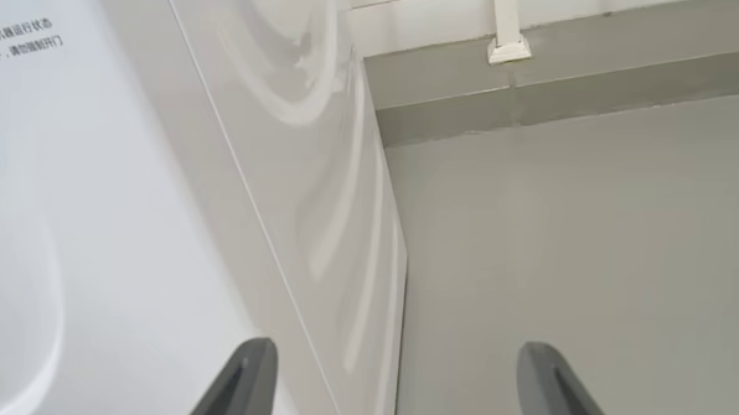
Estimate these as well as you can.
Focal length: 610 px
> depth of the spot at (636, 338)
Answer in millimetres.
604
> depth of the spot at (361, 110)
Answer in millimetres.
604
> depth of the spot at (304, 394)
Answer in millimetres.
349
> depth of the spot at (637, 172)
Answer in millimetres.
844
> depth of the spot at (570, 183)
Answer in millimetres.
857
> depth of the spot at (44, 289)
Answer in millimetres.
305
